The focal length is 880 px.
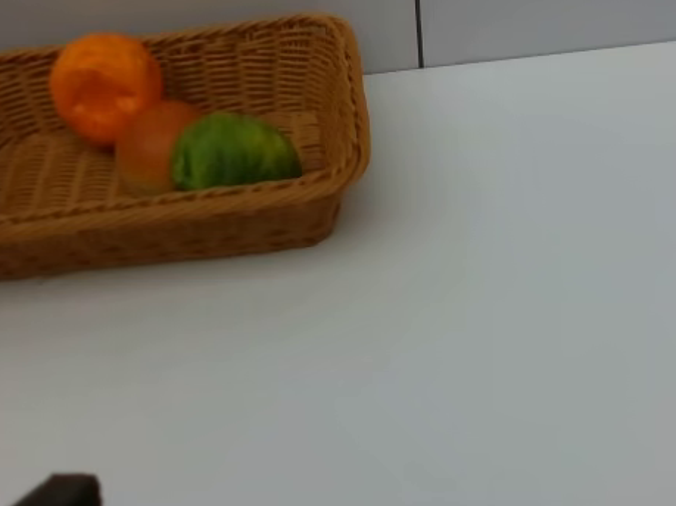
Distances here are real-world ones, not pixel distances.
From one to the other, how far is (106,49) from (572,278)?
32.9cm

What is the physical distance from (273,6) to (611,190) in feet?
0.884

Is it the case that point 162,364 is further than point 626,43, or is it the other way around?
point 626,43

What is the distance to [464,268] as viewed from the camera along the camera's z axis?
0.531 metres

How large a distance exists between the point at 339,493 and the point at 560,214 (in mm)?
234

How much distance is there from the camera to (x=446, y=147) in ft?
2.027

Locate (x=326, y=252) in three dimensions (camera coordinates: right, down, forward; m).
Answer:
(-0.007, 0.000, 0.556)

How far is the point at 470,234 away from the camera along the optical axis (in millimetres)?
551

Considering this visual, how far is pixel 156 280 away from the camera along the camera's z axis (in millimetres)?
558

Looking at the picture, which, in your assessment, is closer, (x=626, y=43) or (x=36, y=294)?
(x=36, y=294)

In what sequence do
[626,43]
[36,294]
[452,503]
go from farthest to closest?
1. [626,43]
2. [36,294]
3. [452,503]

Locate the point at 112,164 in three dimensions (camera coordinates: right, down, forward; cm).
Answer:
(-15.6, -6.1, 62.7)

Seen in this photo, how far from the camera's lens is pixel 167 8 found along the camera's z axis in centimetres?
64.0

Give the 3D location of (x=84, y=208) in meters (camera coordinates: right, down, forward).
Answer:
(-0.140, -0.025, 0.502)

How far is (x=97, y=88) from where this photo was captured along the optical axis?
1.933 feet

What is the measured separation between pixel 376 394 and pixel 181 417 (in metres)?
0.105

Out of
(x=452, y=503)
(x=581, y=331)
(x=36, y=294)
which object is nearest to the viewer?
(x=452, y=503)

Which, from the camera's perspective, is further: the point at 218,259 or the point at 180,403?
the point at 218,259

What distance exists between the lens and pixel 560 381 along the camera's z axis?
18.15 inches

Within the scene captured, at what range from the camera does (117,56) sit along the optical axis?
58.6 cm

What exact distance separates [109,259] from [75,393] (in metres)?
0.090

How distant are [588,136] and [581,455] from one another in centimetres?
25.9

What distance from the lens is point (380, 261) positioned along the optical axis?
54.4 centimetres
